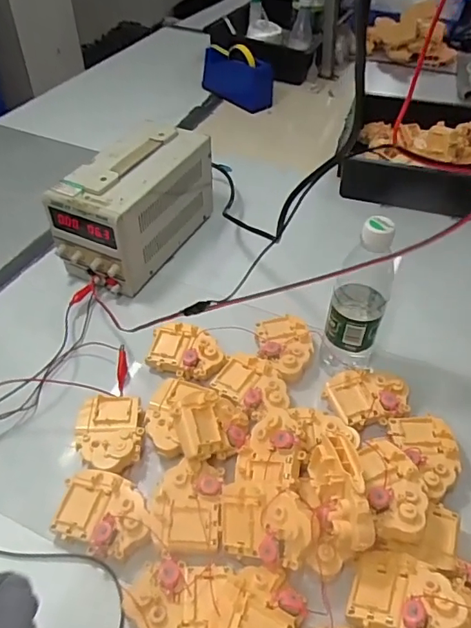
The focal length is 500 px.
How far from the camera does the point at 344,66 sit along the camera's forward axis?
1.418m

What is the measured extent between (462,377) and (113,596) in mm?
503

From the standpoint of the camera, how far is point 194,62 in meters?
1.572

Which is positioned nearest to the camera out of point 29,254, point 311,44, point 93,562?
point 93,562

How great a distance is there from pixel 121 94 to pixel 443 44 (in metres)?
0.947

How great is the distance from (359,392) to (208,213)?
0.434 meters

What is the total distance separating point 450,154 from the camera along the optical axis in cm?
89.1

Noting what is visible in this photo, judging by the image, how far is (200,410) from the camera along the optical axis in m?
0.533

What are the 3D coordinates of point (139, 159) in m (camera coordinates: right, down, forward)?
(-0.140, -0.226, 0.725)

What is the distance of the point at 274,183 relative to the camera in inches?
40.92

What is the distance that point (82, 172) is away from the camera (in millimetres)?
706

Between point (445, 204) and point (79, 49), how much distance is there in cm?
211.7

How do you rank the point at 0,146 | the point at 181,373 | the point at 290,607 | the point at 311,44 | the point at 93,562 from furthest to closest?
the point at 311,44
the point at 0,146
the point at 181,373
the point at 93,562
the point at 290,607

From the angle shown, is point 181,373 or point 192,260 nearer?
point 181,373

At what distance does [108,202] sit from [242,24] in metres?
1.129

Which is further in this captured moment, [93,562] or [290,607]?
[93,562]

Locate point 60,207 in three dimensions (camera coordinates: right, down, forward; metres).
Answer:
(-0.236, -0.144, 0.671)

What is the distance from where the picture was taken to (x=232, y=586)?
0.425 m

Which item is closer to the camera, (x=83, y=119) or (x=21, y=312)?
(x=21, y=312)

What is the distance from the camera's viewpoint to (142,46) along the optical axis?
57.50 inches

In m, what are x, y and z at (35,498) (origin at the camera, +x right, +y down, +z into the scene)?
(-0.214, 0.197, 0.530)

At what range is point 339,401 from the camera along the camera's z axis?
59.2 cm

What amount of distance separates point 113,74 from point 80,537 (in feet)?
4.289
